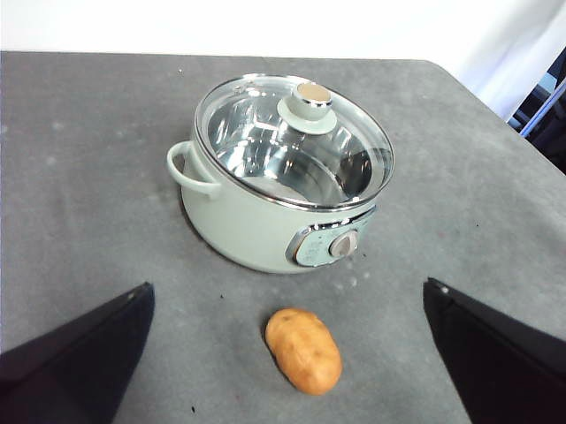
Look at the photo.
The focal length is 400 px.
1. If each had a box made to fit it snugly and you swapped their boxes, which would rattle around loosely, the potato or the pot @ (287,168)?
the potato
2. Which one would leave more free room on a small plate if set down on it, the potato or the pot @ (287,168)?
the potato
